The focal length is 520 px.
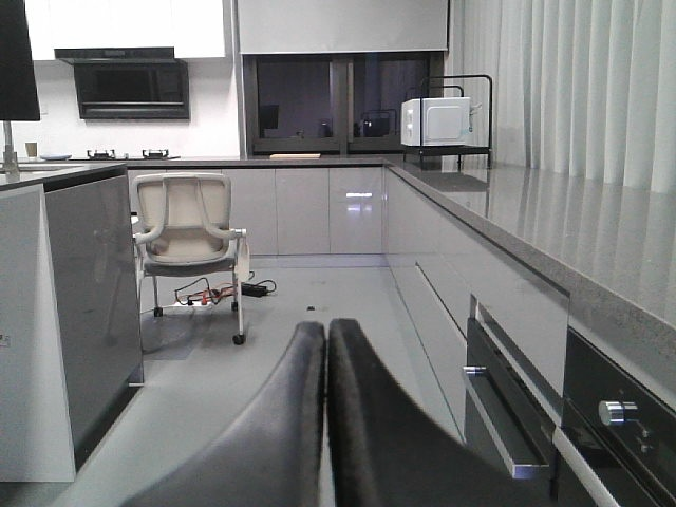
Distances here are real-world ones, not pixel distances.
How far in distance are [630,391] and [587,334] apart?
117 millimetres

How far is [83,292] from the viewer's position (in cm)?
171.7

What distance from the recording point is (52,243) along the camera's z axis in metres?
1.523

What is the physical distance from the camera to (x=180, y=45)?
4175mm

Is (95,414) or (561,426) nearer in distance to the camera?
(561,426)

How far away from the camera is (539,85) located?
102.81 inches

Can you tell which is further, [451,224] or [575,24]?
[575,24]

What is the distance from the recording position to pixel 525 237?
1026 mm

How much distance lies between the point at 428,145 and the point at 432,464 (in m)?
2.725

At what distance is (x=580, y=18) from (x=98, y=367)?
2241 millimetres

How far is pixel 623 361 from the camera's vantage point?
0.669 m

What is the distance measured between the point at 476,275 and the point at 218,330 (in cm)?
179.3

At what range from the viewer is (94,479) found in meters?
1.456

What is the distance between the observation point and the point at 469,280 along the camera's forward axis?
1446mm

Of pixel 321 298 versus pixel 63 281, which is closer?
pixel 63 281

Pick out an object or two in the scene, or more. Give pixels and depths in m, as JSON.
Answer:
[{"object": "dark grey island cabinet", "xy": [91, 307], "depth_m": 1.770}, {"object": "wheeled chair", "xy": [190, 232], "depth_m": 2.571}]

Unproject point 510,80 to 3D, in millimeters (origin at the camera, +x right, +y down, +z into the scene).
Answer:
(1064, -846, 3033)

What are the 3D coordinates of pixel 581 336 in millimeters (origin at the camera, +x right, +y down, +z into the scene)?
(378, 161, 778)
